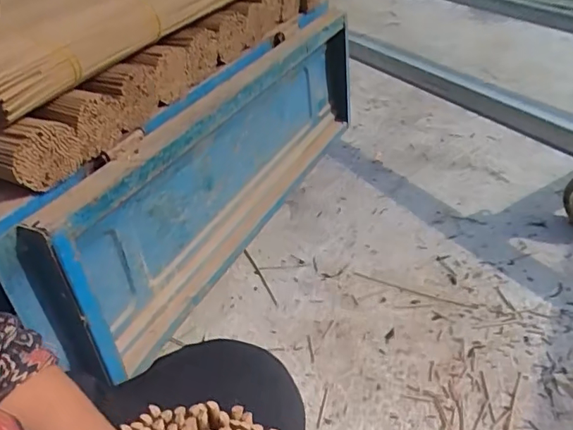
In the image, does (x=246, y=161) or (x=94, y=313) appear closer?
(x=94, y=313)

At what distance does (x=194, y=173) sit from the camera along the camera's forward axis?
29.69 inches

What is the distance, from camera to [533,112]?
1.195 metres

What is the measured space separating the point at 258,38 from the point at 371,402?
2.148 feet

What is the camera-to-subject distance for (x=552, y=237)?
4.024ft

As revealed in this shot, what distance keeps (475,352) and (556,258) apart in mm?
337

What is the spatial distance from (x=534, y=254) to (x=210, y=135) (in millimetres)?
800

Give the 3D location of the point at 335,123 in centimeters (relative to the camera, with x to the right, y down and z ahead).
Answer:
(10.7, -20.0, 114.1)

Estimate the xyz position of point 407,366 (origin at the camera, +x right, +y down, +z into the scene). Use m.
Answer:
(0.219, 0.273, 0.958)

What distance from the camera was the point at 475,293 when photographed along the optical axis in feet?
3.555

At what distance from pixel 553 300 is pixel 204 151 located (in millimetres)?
770

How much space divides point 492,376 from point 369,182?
1.974 ft

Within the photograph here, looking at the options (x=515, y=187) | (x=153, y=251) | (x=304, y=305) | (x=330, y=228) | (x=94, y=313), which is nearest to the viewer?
(x=94, y=313)

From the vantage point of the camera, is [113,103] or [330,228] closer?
[113,103]

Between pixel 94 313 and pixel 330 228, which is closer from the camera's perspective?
pixel 94 313

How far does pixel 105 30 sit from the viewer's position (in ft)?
2.399

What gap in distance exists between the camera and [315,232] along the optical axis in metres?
1.240

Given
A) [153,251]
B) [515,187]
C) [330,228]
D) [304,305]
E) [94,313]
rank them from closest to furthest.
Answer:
[94,313] → [153,251] → [304,305] → [330,228] → [515,187]

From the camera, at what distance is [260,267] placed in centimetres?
116.4

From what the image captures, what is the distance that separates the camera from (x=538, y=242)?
3.975ft

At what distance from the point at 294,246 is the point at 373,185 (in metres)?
0.302

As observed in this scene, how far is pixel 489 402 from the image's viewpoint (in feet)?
2.959

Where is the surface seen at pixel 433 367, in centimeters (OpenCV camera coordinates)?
(26.5, 27.4, 95.3)
